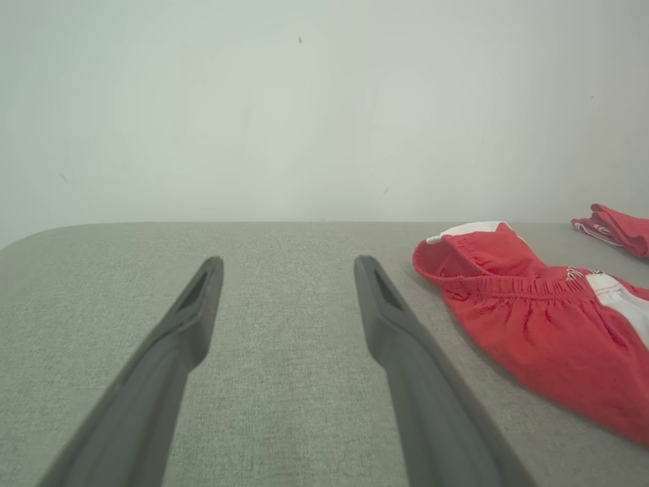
**Which object lies further away from the lens, the surface at 255,269 or the surface at 20,165? Answer in a sentence.**
As for the surface at 255,269 and the surface at 20,165, the farther away is the surface at 20,165.

**Which object lies further away from the lens, the surface at 220,330 or the surface at 102,61? Answer in a sentence.**
As for the surface at 220,330 and the surface at 102,61, the farther away is the surface at 102,61.

**Which object lies further away from the lens, the surface at 532,322 or the surface at 105,233? Answer in a sentence.**
As for the surface at 532,322 and the surface at 105,233, the farther away is the surface at 105,233.

**distance camera the surface at 608,177
Tell me briefly.**
The depth of the surface at 608,177 is 758 mm.

